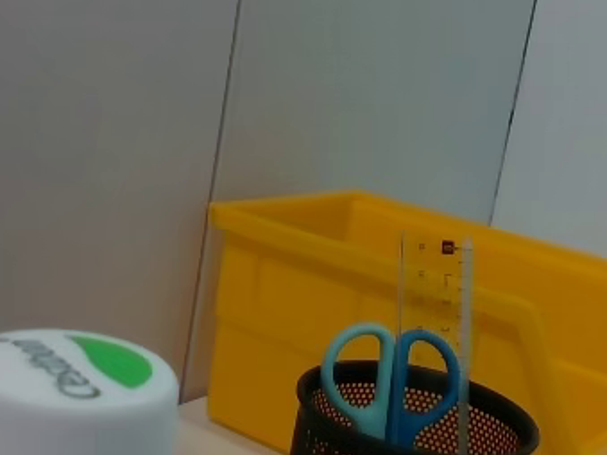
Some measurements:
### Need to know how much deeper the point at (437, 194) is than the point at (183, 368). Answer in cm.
That's about 22.2 cm.

